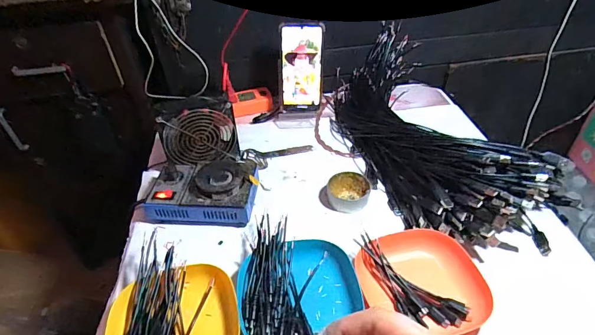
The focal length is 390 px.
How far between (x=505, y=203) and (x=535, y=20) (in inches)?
20.00

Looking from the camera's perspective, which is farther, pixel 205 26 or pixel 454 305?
pixel 205 26

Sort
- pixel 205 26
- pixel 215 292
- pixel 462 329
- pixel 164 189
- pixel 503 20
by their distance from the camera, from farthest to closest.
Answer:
pixel 503 20 > pixel 205 26 > pixel 164 189 > pixel 215 292 > pixel 462 329

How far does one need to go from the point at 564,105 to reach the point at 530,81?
125mm

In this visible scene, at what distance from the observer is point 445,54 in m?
0.81

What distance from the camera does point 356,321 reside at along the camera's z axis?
0.768ft

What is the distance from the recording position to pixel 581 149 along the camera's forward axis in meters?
0.97

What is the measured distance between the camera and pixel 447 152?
0.56 metres

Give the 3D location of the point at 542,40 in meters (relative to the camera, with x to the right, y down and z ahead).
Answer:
(0.512, -0.266, 0.806)

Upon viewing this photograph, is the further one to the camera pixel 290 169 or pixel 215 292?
pixel 290 169

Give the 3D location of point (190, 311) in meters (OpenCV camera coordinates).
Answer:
(-0.125, 0.168, 0.449)

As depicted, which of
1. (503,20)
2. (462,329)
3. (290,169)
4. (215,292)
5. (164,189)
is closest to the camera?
(462,329)

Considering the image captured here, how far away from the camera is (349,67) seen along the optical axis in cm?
79.3

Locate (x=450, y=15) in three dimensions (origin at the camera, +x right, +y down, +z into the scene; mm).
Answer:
(305, -305, 771)

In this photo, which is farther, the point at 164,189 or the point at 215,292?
the point at 164,189

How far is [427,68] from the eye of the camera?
0.81 metres

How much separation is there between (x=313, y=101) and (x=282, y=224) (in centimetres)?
30.9

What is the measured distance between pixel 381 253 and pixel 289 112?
359 millimetres

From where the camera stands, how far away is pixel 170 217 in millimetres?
553

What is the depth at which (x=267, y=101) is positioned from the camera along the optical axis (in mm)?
772

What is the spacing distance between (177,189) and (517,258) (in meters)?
0.47

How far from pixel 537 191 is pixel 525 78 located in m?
0.49

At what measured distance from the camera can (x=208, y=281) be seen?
0.47 m
